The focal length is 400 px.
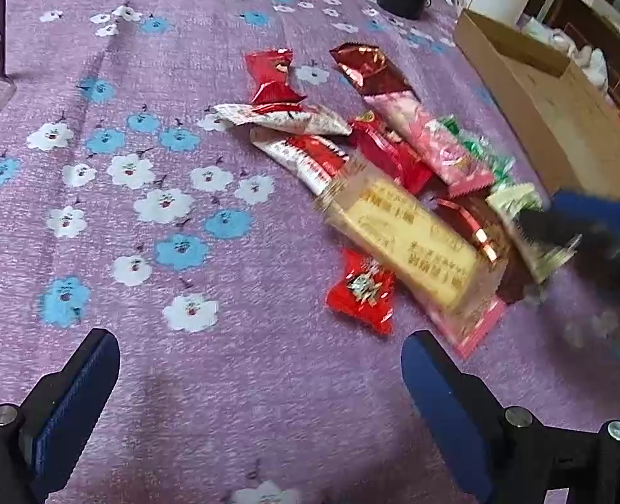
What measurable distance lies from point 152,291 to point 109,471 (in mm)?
77

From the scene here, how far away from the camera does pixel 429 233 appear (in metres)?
0.178

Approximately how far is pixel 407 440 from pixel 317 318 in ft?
0.220

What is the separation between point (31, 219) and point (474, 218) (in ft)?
0.747

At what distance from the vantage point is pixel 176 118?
210 mm

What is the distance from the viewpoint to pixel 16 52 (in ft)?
0.658

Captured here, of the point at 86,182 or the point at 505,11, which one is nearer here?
the point at 86,182

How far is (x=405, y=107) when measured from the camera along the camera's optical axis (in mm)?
237

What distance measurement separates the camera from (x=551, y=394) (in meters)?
0.182

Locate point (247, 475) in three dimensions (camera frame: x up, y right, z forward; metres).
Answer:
(-0.082, -0.020, 0.127)

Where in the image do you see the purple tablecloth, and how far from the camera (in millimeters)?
[73,198], 164 millimeters

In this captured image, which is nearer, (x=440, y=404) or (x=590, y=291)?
(x=440, y=404)

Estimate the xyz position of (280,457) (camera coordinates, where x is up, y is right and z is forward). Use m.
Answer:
(-0.077, -0.009, 0.134)

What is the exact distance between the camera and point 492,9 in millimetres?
414

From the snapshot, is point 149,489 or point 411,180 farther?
point 411,180

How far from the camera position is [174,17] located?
0.875 feet

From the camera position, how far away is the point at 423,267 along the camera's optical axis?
0.562ft

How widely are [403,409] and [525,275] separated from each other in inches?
4.61
